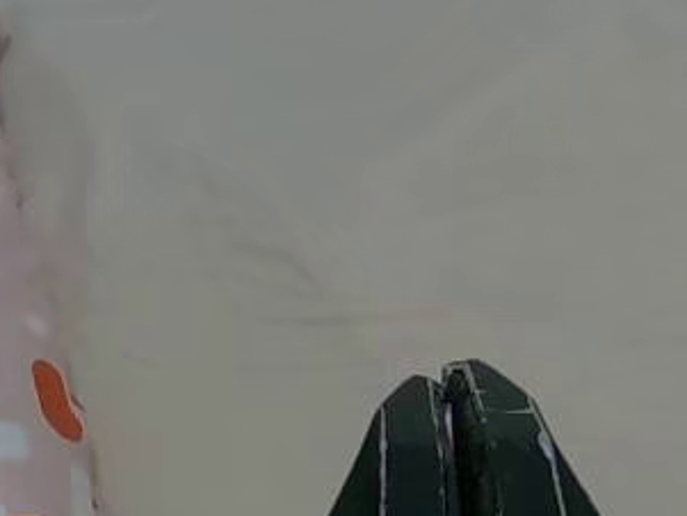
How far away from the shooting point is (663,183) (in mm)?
530

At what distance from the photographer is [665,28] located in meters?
0.630

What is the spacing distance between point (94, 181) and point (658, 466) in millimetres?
363

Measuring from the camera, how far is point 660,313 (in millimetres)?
468

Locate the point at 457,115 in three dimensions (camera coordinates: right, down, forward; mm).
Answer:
(72, -90, 587)

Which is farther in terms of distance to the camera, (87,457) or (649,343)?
(649,343)

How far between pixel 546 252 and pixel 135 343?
22.4 cm

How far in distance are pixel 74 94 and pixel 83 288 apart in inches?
6.84

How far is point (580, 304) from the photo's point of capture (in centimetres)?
47.8

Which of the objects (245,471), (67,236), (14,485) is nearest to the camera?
(14,485)

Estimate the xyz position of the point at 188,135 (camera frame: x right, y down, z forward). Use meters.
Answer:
(-0.098, -0.077, 0.598)

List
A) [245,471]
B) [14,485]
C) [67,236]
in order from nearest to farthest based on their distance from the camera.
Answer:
[14,485] < [245,471] < [67,236]

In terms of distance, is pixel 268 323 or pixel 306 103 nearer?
pixel 268 323

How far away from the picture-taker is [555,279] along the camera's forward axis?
49.2 cm

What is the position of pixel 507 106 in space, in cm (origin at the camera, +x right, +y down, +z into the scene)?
(10.4, -9.6, 58.9)

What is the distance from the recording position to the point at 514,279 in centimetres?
49.5

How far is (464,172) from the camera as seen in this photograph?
0.553 m

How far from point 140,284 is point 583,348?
0.788 feet

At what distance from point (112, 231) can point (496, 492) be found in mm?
493

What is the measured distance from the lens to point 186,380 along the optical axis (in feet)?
1.571

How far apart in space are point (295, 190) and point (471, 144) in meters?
0.110

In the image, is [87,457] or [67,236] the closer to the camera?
[87,457]

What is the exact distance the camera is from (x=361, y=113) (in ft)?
1.958
